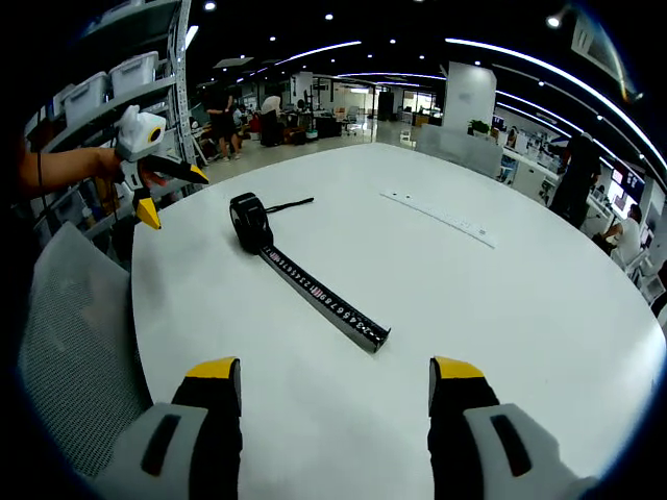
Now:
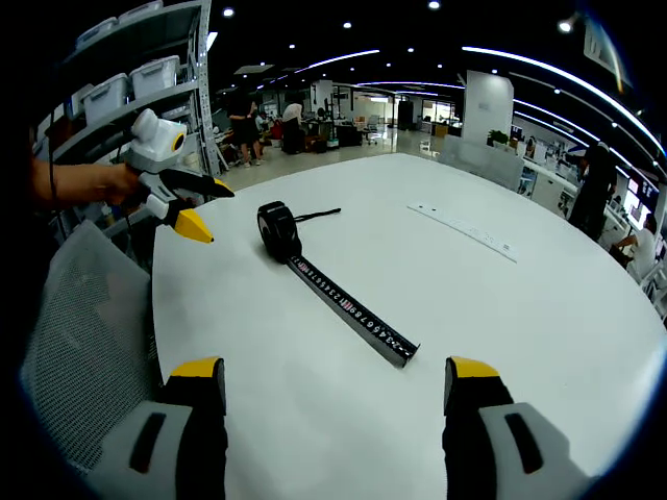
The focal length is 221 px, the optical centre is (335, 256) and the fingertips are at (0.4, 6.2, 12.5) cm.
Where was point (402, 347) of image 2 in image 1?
[373, 333]
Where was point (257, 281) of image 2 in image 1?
[231, 273]
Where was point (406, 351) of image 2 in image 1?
[377, 336]
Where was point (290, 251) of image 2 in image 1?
[262, 241]
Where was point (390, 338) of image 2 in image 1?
[360, 323]
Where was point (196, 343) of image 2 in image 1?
[177, 339]
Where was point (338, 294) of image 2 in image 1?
[308, 281]
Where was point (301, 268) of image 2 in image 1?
[273, 257]
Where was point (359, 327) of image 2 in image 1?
[329, 314]
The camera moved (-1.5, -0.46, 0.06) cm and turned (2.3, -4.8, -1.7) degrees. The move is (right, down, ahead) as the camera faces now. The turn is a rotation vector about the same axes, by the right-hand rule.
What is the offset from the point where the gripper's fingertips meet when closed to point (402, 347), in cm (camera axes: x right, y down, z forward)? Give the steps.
Match in image 1: (373, 333)
Lens distortion: too large to triangulate
Depth ~ 21.6 cm
Right of the camera ~ 7.2 cm
Down from the camera ~ 9.9 cm
From the fingertips = (right, down, depth) - fingertips = (7.2, 9.9, 21.6) - (0.4, 6.2, 12.5) = (6.8, 3.7, 9.1) cm
Between the fingers? no
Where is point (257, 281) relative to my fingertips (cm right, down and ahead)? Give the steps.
Match in image 1: (231, 273)
Lens distortion: small
Without the rotation = (231, 273) rotated by (-2.3, 4.8, 1.7) degrees = (252, 278)
Shift in x = 252 - 257 = -5 px, too small to triangulate
Depth ~ 32.0 cm
Right of the camera ~ -11.8 cm
Down from the camera ~ 3.9 cm
From the fingertips = (right, down, depth) - fingertips = (-11.8, 3.9, 32.0) - (0.4, 6.2, 12.5) = (-12.2, -2.3, 19.5) cm
Between the fingers? no
